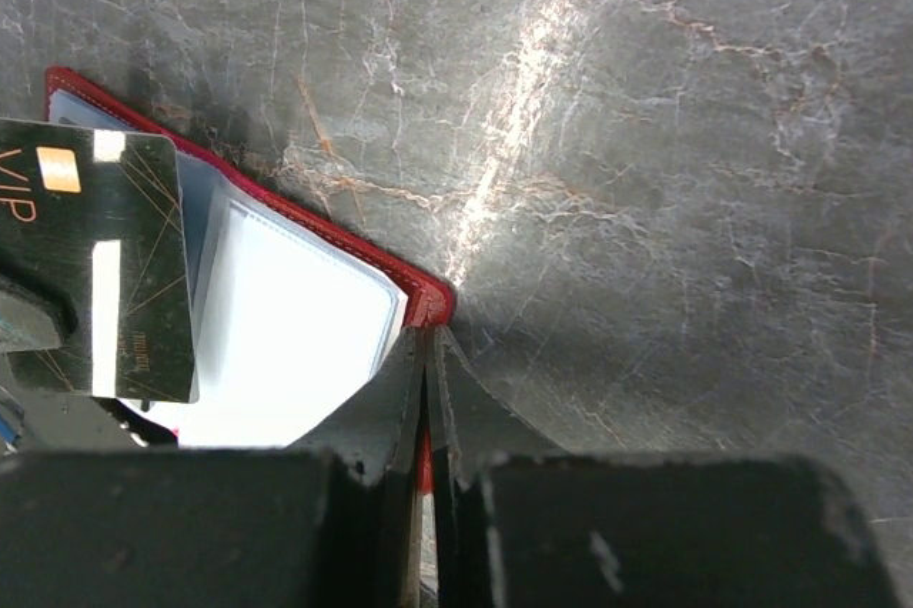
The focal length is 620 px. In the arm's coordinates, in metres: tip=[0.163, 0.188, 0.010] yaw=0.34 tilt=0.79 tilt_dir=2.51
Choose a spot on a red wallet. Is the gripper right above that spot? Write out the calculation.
Red wallet: at (432, 300)
Going straight down, the gripper lands at: (435, 333)
Gap right in the picture ~ 0.000 m
Gap up in the picture ~ 0.009 m
Picture right, in the arm's axes = (cos(yaw), sin(yaw)) = (cos(0.34), sin(0.34)) = (0.943, 0.333)
Picture up, in the arm's axes = (-sin(yaw), cos(yaw)) = (-0.333, 0.943)
Move = gap right * picture right + gap up * picture up = 0.000 * (0.943, 0.333) + 0.009 * (-0.333, 0.943) = (-0.003, 0.008) m
Goal = tip + move = (0.163, 0.188) + (-0.003, 0.008) = (0.160, 0.196) m
Distance to move = sqrt((-0.003)**2 + 0.008**2) = 0.009 m
Lined up (within 0.02 m)? 0.009 < 0.02, so yes
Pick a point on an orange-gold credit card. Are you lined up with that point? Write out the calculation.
Orange-gold credit card: at (67, 190)
Going straight down, the gripper lands at: (435, 333)
Gap right in the picture ~ -0.080 m
Gap up in the picture ~ 0.036 m
Picture right, in the arm's axes = (cos(yaw), sin(yaw)) = (cos(0.34), sin(0.34)) = (0.943, 0.333)
Picture up, in the arm's axes = (-sin(yaw), cos(yaw)) = (-0.333, 0.943)
Move = gap right * picture right + gap up * picture up = -0.080 * (0.943, 0.333) + 0.036 * (-0.333, 0.943) = (-0.087, 0.007) m
Goal = tip + move = (0.163, 0.188) + (-0.087, 0.007) = (0.076, 0.195) m
Distance to move = sqrt((-0.087)**2 + 0.007**2) = 0.087 m
Lined up (within 0.02 m)? 0.087 >= 0.02, so no
